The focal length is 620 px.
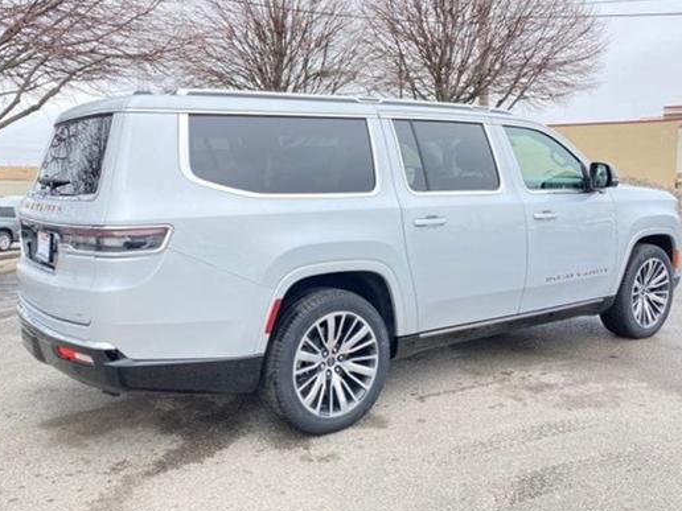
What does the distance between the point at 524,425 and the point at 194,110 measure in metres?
2.61

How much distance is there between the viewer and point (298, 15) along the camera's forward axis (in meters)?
15.7

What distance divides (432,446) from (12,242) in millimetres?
20096

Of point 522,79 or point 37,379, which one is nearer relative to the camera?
point 37,379

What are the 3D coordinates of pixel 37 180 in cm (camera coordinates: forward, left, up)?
(377, 188, 47)

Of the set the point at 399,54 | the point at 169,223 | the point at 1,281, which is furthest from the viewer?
the point at 399,54

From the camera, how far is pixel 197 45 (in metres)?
11.5

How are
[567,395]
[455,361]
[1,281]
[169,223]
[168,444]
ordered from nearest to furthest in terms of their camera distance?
[169,223] < [168,444] < [567,395] < [455,361] < [1,281]

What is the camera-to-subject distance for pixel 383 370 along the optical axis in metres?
3.74

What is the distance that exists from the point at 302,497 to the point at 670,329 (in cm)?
454

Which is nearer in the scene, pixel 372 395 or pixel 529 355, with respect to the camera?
pixel 372 395

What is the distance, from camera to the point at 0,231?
19.1m

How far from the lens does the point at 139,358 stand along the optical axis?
117 inches

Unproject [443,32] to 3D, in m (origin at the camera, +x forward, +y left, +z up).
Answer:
(14.09, -2.32, 5.08)

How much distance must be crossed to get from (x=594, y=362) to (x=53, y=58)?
8.86 m

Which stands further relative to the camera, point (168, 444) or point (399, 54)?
point (399, 54)

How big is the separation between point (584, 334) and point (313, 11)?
41.0 ft

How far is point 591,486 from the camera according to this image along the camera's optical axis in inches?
119

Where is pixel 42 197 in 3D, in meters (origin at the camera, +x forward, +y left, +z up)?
(3.48, 1.71, 0.33)

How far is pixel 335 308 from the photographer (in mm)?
3492

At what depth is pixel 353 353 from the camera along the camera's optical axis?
143 inches

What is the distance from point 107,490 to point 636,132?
2531 centimetres

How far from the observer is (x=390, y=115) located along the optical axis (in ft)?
12.8
